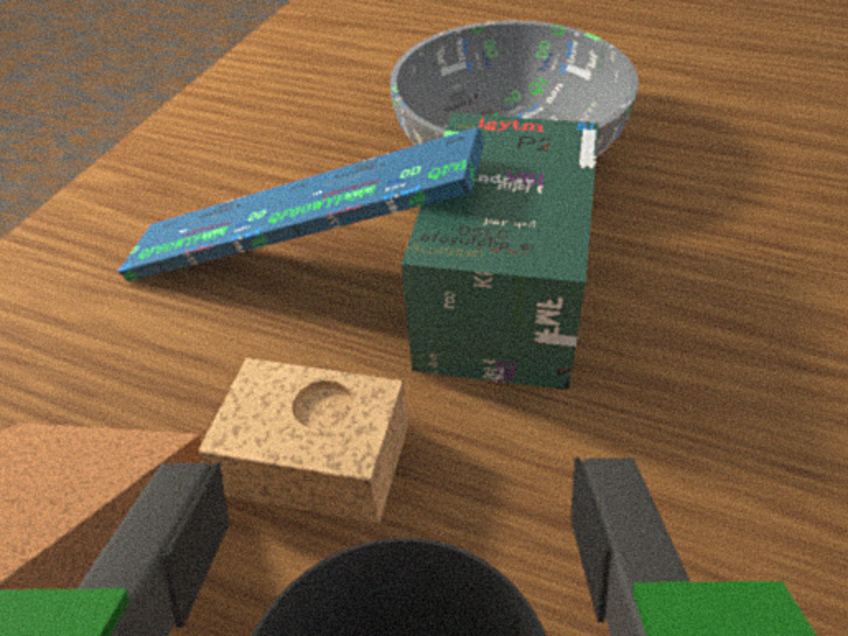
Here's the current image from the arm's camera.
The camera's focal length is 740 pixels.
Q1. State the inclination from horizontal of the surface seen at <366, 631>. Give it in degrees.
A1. 88

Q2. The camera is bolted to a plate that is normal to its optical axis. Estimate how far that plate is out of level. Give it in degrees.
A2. 45

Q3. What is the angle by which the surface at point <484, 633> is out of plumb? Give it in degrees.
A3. 1

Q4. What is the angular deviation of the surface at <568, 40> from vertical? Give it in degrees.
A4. 6

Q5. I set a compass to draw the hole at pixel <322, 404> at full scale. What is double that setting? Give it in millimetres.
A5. 27

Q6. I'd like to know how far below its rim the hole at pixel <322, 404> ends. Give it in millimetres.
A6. 6

